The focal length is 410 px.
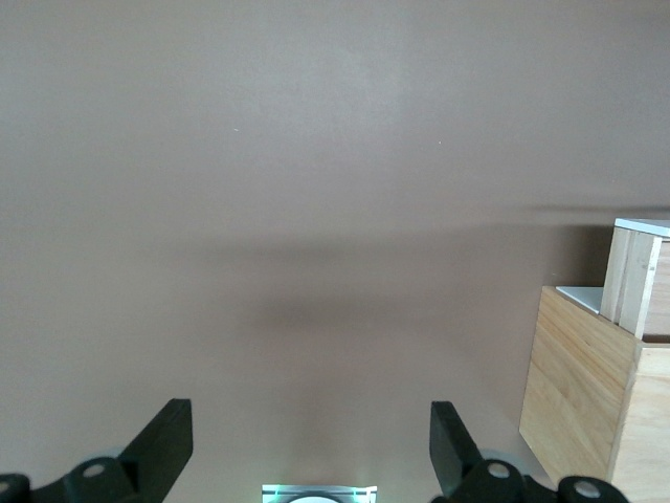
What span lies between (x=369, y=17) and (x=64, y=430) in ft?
2.557

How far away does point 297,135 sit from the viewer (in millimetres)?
546

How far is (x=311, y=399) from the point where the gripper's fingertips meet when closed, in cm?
51.9

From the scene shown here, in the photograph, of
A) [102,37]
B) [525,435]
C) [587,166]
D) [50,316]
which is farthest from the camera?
[525,435]

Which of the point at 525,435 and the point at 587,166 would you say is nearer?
the point at 587,166

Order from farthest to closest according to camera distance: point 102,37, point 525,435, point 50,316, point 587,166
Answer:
point 525,435 > point 50,316 > point 587,166 > point 102,37

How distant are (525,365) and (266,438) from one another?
43.8 centimetres

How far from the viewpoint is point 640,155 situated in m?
0.562

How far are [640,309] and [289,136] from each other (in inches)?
18.22

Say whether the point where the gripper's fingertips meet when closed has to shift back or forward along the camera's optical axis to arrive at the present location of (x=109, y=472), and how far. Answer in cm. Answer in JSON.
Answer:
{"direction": "back", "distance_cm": 6.1}

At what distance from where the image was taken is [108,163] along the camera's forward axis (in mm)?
551

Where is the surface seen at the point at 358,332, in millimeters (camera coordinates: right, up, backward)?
(31, -117, -623)

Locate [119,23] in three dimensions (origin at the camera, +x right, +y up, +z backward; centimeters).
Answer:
(-27.5, 29.2, -50.6)

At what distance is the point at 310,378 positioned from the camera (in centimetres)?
64.3

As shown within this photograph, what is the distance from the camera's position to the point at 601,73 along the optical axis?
0.532 meters

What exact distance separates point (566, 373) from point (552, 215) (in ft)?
0.723

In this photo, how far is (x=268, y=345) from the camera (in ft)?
2.053

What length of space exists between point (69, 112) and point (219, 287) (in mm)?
305

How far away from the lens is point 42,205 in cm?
56.4

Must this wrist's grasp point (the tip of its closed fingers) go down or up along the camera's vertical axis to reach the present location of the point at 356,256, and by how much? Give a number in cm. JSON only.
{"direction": "up", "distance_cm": 6.2}

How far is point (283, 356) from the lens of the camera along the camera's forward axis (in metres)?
0.632

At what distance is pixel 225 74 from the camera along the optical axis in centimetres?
52.4

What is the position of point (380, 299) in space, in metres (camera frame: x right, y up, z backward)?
(0.063, -0.065, -0.610)

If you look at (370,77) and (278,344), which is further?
(278,344)

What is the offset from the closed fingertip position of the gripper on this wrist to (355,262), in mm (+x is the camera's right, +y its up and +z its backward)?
(35, 53, -430)

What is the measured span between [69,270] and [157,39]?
34.8cm
